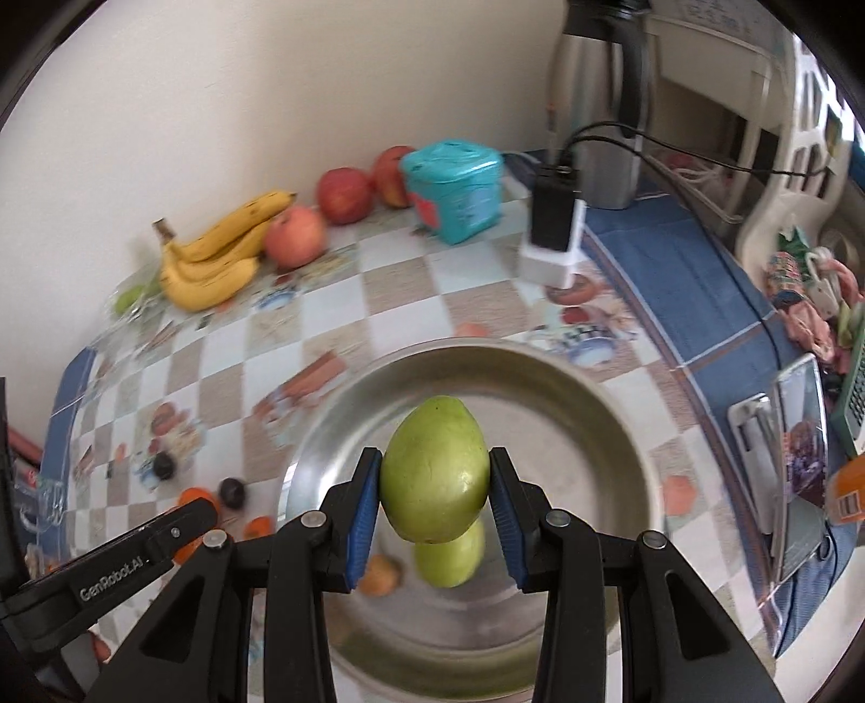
By my estimate, the green fruit at 433,482 is 9.6 cm from the camera.
As the crow flies, the green fruit at 433,482 to the metal tray at 470,640 is 14.1 cm.
The z-distance from the camera to the metal tray is 15.1 cm.
The span of the green fruit at 433,482 from edge to edge is 3.6 cm.
